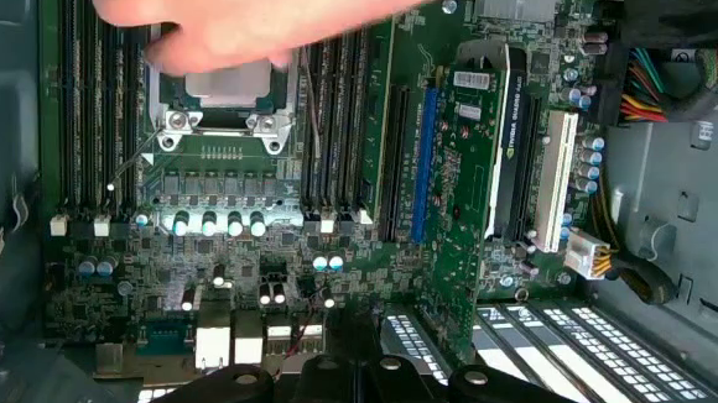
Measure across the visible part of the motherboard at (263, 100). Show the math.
Physical size: about 30.5 cm
Edge pixels: (41, 103), (590, 97)
Size in pixels = sqrt((590 - 41)^2 + (103 - 97)^2) = 549 px
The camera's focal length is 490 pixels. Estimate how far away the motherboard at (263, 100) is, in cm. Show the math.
Distance = focal length * physical size / size in pixels = 490 * 30.5 / 549 = 27.2 cm
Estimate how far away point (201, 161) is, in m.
0.263
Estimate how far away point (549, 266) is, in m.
0.316
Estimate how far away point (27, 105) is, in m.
0.240
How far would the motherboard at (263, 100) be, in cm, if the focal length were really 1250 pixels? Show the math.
Distance = focal length * physical size / size in pixels = 1250 * 30.5 / 549 = 69.4 cm
